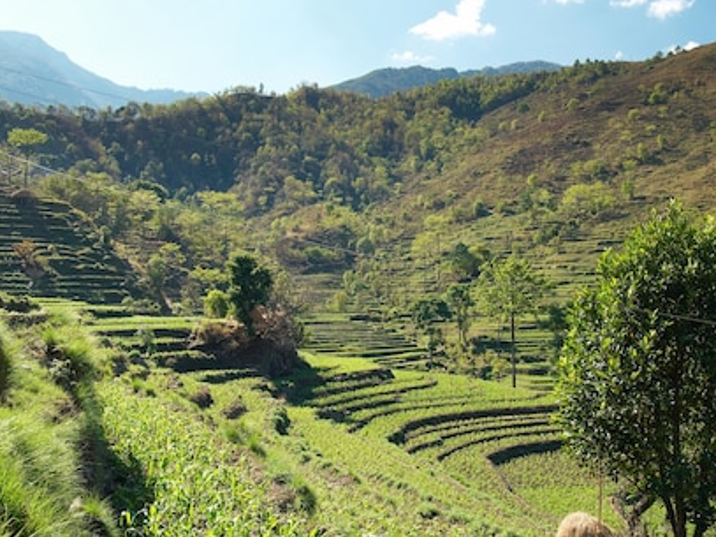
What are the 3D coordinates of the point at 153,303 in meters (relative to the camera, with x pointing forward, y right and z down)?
(60.25, -19.63, 3.49)

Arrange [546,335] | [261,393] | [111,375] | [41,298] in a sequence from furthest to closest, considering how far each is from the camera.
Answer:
[546,335] > [41,298] > [261,393] > [111,375]

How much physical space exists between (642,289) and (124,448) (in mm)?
10228

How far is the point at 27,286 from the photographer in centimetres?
5348

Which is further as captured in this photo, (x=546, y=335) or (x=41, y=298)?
(x=546, y=335)

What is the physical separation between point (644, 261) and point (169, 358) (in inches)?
1449

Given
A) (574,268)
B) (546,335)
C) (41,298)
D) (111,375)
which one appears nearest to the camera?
(111,375)

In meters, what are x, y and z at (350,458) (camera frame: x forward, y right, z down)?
(25.67, -0.23, 8.30)

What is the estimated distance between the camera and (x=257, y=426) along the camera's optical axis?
2405cm

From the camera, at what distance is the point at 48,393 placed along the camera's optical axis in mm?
9541

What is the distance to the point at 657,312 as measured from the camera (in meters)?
11.0

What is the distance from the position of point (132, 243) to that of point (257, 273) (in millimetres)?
40649

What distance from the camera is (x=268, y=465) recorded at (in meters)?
13.4

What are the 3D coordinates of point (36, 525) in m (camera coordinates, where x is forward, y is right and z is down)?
(4.53, -2.29, 1.86)

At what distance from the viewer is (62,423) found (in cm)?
848

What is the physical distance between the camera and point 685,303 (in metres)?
11.4

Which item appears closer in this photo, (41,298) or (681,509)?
(681,509)

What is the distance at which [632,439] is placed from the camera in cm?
1148

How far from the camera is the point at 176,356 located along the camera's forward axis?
43408 mm

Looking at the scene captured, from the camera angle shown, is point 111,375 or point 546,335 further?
point 546,335

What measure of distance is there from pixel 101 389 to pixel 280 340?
33.0m

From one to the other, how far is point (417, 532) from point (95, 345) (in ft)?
25.3

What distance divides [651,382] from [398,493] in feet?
33.8
